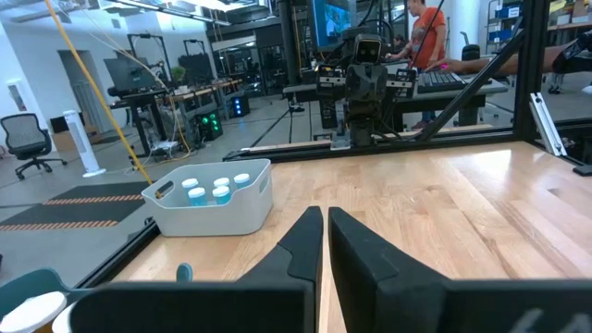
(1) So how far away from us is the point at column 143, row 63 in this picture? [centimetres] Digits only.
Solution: 381
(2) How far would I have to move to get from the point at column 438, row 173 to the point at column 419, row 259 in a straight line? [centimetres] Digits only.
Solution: 27
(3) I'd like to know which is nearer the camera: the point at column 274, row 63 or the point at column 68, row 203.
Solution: point at column 68, row 203
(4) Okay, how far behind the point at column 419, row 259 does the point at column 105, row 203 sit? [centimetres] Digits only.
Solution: 262
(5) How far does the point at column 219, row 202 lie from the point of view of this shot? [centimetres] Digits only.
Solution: 48
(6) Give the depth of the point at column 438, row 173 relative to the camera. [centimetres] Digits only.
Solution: 58
